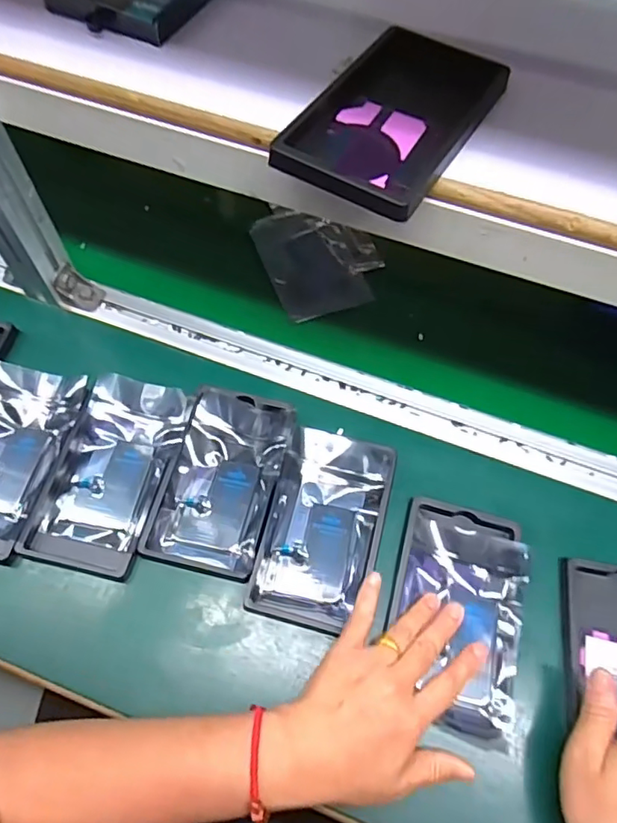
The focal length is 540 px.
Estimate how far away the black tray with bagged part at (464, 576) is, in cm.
41.9
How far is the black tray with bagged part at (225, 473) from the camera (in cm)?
46.5
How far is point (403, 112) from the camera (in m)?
0.337
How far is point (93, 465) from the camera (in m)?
0.454
